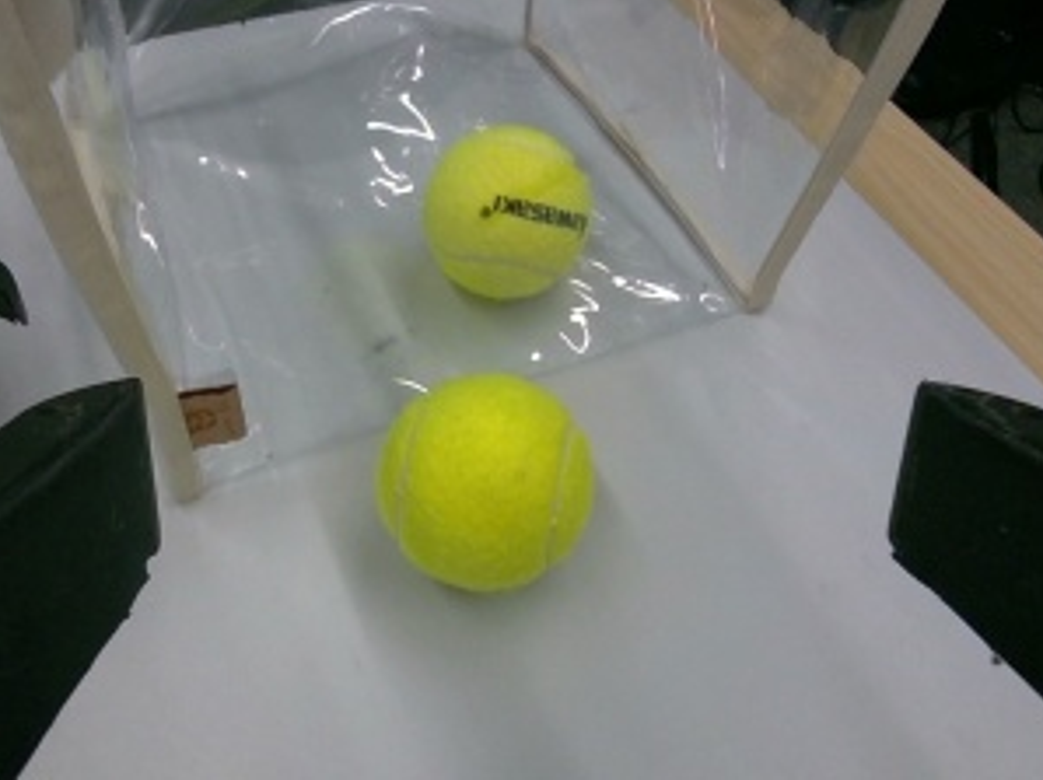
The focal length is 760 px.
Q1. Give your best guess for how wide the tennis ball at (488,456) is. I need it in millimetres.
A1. 61 mm

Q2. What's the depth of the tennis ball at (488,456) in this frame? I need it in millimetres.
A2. 208 mm

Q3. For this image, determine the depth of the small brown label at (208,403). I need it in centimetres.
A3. 22.6 cm

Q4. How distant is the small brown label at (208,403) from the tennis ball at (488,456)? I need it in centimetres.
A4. 8.5 cm

